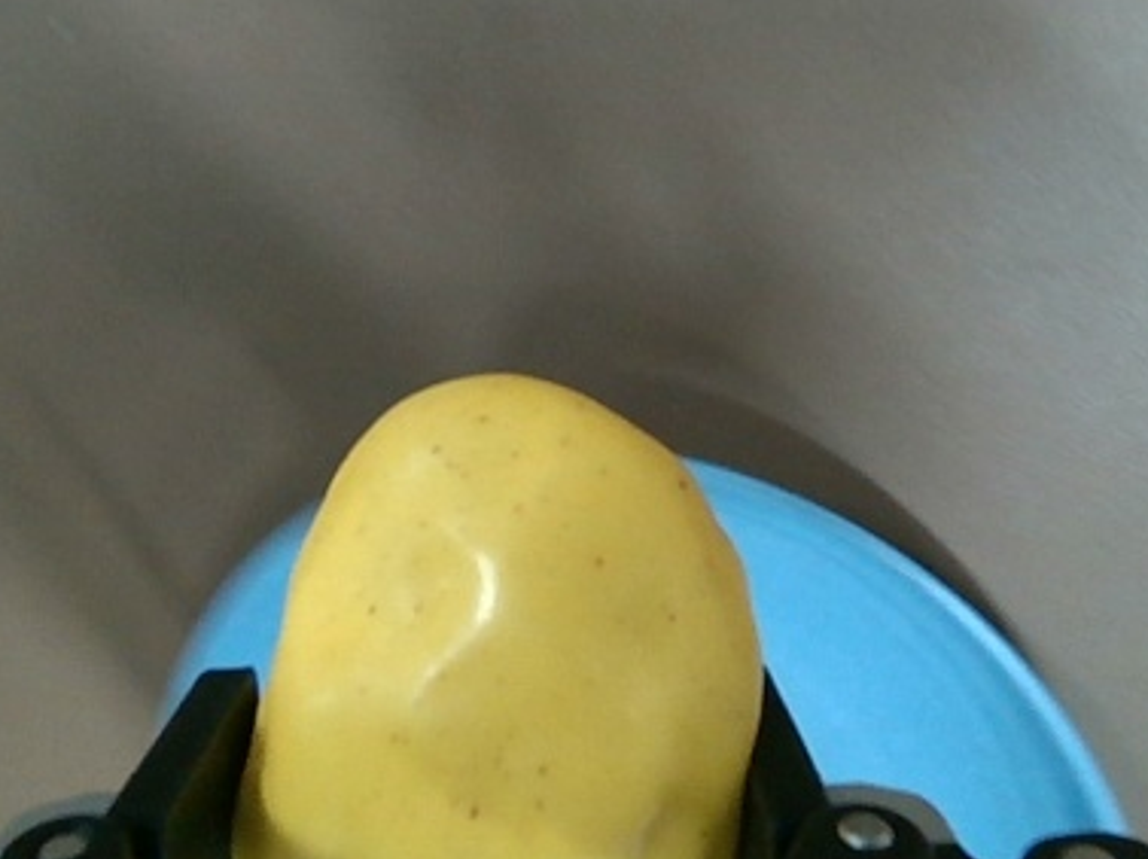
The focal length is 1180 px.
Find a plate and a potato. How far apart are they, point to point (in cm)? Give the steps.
Plate: pixel (905, 692), depth ≈ 21.9 cm
Potato: pixel (513, 702), depth ≈ 12.5 cm
Offset across the image ≈ 7.6 cm
Depth offset = 21.9 - 12.5 = 9.4 cm
Distance = √(offset across the image² + depth offset²) = √(7.6² + 9.4²) = 12.1 cm
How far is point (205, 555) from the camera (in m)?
0.267
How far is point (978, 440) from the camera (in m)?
0.215
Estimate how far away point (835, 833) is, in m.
0.112
